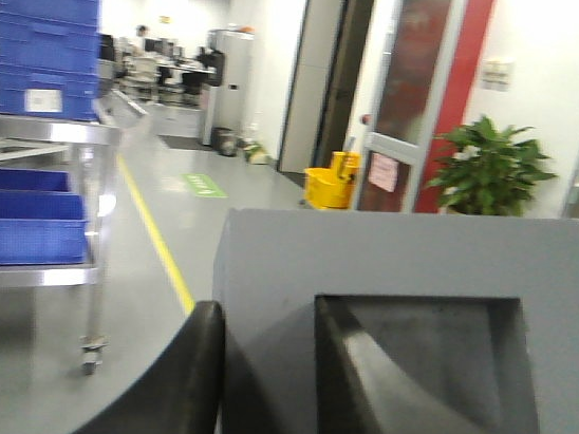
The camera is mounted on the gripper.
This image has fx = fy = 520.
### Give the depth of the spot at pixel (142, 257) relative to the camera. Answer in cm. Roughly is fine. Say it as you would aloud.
two hundred eighty-nine centimetres

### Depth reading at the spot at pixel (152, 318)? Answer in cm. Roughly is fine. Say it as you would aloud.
two hundred twenty-eight centimetres

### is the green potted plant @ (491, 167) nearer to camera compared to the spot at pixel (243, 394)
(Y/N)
N

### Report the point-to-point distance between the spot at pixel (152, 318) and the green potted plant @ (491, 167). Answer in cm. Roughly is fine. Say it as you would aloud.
one hundred eighty centimetres

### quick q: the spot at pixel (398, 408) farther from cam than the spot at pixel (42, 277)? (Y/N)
N

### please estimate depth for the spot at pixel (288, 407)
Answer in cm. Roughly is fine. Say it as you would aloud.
eleven centimetres

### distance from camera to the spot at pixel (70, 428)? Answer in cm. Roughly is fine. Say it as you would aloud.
one hundred fifty-nine centimetres

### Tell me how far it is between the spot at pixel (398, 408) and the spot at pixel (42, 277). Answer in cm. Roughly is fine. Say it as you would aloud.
one hundred eighty-four centimetres

